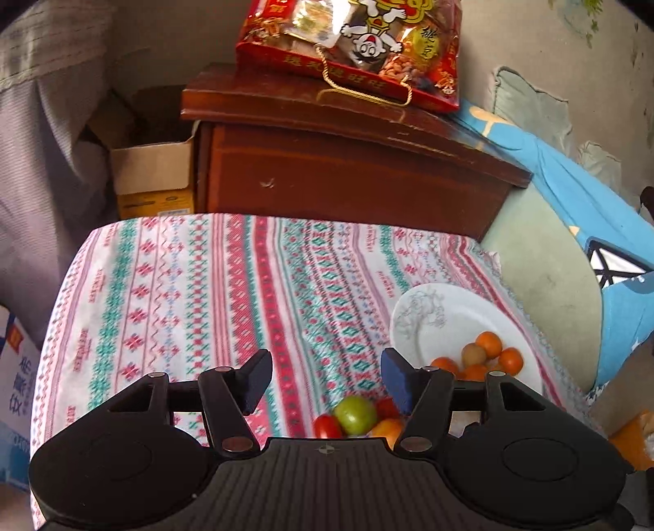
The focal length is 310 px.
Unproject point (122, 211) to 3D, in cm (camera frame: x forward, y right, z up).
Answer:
(39.2, -32.5, 11.1)

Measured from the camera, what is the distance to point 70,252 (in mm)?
318

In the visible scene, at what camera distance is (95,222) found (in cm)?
35.3

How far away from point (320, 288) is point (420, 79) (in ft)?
1.363

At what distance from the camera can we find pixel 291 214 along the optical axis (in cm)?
34.8

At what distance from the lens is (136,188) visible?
0.367 m

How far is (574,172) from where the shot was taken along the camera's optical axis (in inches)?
12.61

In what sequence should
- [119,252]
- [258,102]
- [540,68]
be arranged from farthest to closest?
[540,68] > [119,252] > [258,102]

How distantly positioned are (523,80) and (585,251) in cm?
52.9

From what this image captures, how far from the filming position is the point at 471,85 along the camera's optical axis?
0.552 meters

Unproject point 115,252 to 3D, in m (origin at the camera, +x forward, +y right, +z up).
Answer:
(0.263, -0.224, 0.031)

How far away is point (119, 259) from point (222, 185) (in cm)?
13.5

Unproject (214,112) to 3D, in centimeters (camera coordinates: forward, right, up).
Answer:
(22.8, -10.2, 15.1)

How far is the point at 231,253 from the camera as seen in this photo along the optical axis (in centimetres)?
31.2

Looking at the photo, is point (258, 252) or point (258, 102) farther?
point (258, 252)

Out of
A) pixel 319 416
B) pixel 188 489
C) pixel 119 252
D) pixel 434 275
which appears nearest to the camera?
pixel 188 489

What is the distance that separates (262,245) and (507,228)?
402mm

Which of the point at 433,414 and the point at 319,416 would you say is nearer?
the point at 433,414

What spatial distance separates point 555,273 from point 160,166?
60.1cm

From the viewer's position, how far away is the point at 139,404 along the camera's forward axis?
2.88 inches

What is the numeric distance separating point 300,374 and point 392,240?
0.772 feet

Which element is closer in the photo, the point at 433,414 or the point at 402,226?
the point at 433,414

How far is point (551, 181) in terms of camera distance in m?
0.358
